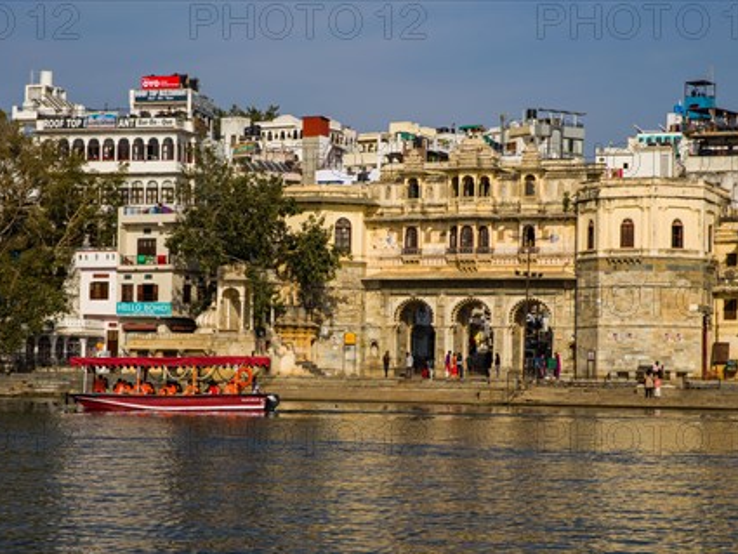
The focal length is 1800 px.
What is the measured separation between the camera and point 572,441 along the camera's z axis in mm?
55628

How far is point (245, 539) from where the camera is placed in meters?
35.0

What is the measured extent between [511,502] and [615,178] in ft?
133

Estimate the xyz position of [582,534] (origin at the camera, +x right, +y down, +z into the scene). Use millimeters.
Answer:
(4307, 5183, 36273)

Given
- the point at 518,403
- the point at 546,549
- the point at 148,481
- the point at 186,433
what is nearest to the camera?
the point at 546,549

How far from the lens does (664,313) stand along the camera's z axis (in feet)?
248

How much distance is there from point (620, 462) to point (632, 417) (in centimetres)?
1709

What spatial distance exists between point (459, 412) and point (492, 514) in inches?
1226

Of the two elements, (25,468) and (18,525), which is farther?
(25,468)

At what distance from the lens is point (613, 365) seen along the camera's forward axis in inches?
2997

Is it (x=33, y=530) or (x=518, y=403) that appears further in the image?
(x=518, y=403)

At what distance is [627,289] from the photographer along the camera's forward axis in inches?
2999

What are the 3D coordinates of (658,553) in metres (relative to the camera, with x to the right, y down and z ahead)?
(5.51, 5.24, 34.15)

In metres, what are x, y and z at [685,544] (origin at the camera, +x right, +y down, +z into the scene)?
(6.20, 5.24, 35.28)

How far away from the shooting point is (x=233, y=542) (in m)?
34.6

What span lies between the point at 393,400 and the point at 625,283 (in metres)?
11.2

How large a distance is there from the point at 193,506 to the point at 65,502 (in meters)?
2.90

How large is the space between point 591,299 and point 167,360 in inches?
783

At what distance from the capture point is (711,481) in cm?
4545

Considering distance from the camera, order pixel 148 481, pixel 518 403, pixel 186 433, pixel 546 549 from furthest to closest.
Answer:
pixel 518 403 → pixel 186 433 → pixel 148 481 → pixel 546 549

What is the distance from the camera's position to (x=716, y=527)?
37633mm

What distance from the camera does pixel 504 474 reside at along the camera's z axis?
46.1m

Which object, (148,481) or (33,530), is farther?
(148,481)
